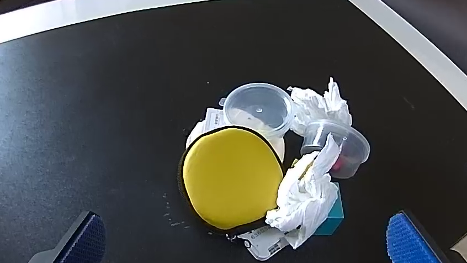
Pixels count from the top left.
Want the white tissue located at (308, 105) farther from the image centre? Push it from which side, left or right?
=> left
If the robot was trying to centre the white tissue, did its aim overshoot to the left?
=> yes
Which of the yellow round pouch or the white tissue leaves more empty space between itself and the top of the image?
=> the yellow round pouch
